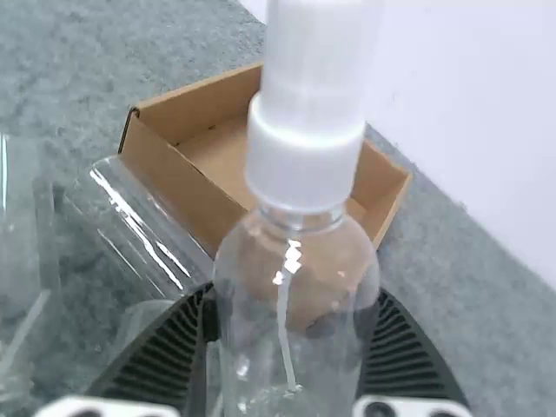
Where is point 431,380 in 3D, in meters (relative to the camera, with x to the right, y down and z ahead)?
(0.032, 0.036, 0.081)

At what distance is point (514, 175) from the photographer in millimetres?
367

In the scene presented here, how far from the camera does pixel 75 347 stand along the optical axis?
17.9 cm

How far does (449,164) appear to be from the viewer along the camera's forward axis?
397 millimetres

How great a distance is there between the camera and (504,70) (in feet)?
1.144

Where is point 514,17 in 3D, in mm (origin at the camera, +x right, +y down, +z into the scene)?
(203, -161, 332)

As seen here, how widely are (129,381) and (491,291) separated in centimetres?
32.1

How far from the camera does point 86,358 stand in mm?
178

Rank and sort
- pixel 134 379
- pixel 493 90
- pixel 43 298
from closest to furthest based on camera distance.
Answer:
pixel 134 379
pixel 43 298
pixel 493 90

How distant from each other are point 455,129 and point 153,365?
37.8 centimetres

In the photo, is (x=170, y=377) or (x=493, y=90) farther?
(x=493, y=90)

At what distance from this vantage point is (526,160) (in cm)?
35.9

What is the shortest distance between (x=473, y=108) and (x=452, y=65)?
1.75 inches

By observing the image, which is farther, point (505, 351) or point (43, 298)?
point (505, 351)

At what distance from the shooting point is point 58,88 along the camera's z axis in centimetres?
27.1

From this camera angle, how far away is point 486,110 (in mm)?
366

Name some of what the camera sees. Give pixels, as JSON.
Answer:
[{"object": "clear bottle", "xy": [295, 287]}]

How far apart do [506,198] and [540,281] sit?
0.271 feet
